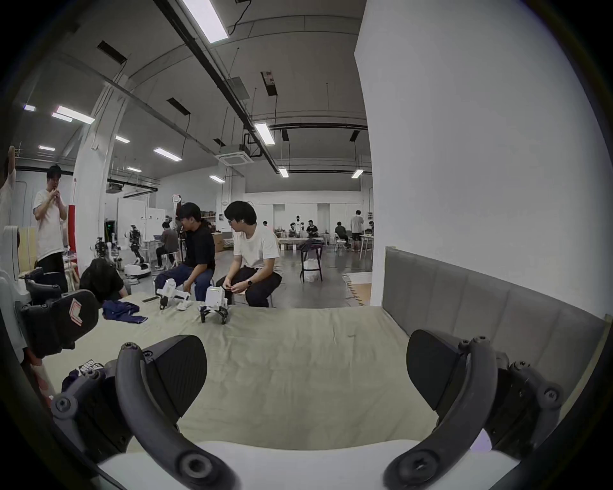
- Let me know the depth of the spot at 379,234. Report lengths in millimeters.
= 1362
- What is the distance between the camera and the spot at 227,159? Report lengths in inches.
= 206
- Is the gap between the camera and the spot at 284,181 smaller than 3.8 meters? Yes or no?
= No
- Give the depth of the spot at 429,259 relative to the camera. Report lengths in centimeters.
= 61
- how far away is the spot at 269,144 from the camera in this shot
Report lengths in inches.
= 181
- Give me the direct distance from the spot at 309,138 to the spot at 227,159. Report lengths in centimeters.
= 421
